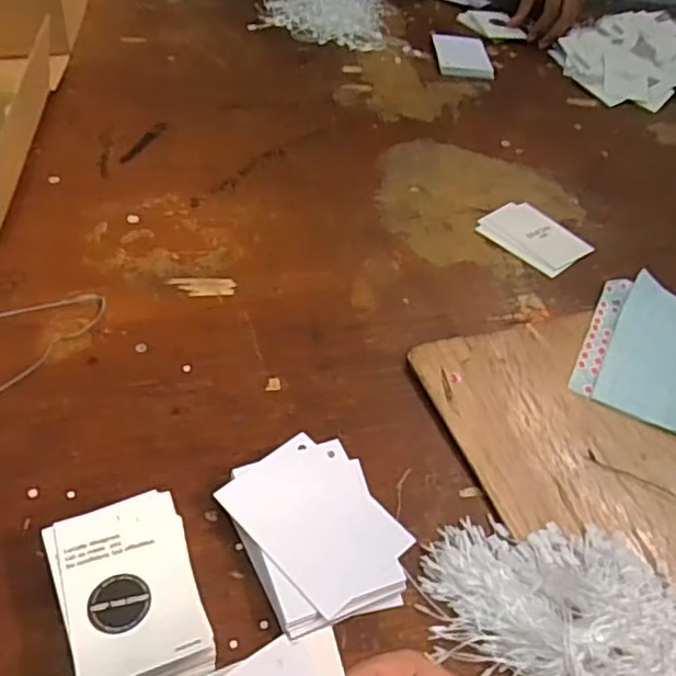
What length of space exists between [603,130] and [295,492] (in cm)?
61.9

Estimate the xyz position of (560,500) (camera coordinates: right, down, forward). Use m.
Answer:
(0.144, 0.105, 0.432)

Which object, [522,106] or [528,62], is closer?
[522,106]

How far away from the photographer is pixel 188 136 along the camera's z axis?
696 mm

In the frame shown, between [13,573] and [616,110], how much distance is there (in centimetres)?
81.6

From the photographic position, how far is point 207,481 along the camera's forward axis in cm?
42.2

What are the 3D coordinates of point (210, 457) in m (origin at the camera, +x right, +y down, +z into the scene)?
(-0.083, 0.078, 0.438)

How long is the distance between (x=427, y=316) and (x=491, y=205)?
180 millimetres

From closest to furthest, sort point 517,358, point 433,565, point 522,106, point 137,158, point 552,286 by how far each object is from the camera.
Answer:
point 433,565 → point 517,358 → point 552,286 → point 137,158 → point 522,106

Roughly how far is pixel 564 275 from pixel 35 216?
46.9cm

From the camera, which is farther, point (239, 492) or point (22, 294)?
point (22, 294)

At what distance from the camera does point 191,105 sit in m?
0.736

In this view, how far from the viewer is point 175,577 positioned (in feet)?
1.130

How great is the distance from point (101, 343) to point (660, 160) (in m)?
0.632

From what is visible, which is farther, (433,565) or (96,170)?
(96,170)

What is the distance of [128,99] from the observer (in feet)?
2.393

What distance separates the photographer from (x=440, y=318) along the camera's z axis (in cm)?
54.7

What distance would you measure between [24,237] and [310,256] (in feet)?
0.787

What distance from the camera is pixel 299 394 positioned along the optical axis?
1.571 feet

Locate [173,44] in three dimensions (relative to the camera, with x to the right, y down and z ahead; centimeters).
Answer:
(-20.3, -36.3, 82.6)

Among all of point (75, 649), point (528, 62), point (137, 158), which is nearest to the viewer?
point (75, 649)

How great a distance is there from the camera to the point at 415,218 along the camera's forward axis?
2.096ft

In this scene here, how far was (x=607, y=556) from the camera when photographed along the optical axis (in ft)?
1.308
